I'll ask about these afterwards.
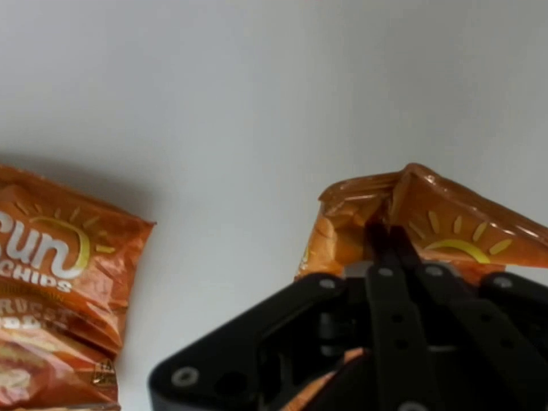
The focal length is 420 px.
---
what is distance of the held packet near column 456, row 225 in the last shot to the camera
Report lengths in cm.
15.5 centimeters
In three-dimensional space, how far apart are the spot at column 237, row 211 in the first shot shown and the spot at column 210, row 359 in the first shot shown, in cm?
18.6 centimeters
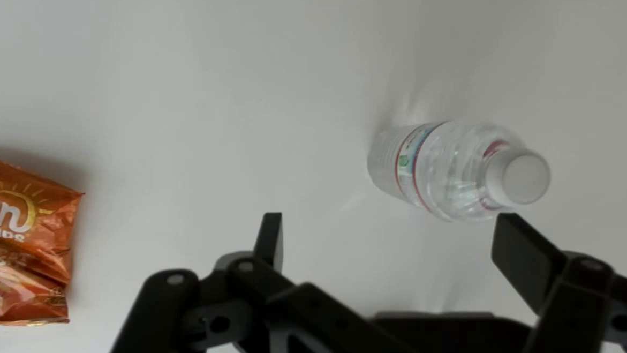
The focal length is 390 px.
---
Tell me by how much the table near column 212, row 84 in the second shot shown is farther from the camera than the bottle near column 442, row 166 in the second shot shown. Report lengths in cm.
13.8 centimeters
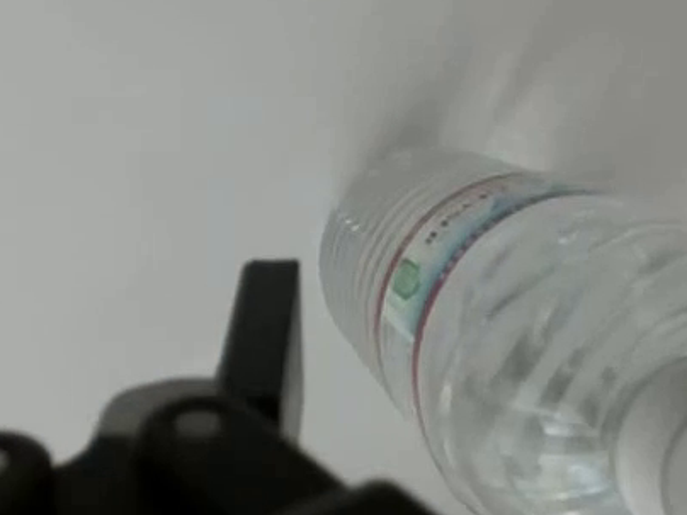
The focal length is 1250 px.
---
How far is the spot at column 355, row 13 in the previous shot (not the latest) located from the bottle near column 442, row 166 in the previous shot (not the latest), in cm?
20.4 centimeters
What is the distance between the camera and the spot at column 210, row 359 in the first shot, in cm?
9.2 centimeters
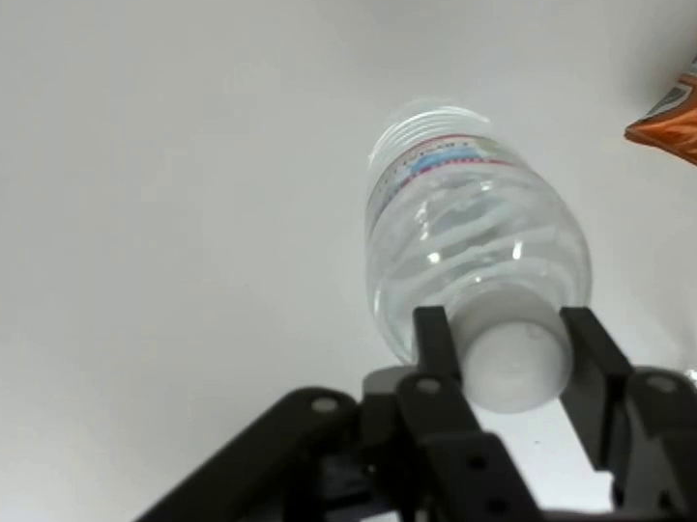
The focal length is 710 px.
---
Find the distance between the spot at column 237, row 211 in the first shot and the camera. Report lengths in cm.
27.5 centimeters
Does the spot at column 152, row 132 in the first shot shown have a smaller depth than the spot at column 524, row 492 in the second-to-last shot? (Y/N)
N
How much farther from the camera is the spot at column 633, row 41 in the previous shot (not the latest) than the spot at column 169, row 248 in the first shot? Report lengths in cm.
7.9 centimeters
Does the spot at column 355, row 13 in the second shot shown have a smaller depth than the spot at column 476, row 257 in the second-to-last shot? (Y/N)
N
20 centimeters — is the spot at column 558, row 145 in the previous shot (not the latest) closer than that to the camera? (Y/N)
N
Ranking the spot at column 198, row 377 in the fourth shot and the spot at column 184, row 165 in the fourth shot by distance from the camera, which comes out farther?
The spot at column 198, row 377 in the fourth shot
